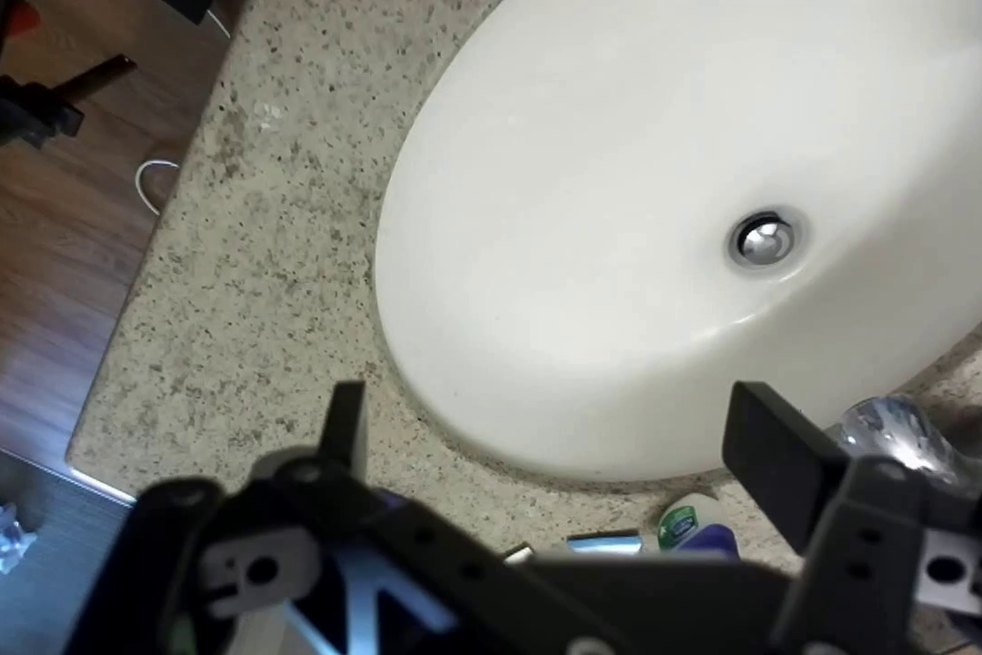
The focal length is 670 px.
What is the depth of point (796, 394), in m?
0.452
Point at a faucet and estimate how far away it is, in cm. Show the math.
Location: (890, 431)
Edge pixels: (843, 414), (961, 455)
Apparent size = sqrt((961 - 843)**2 + (455 - 414)**2) = 125 px
Actual size ~ 6.4 cm
Depth = focal length * actual size / apparent size = 670 * 6.4 / 125 = 34.3 cm
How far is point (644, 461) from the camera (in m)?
0.491
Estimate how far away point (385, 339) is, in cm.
42.9
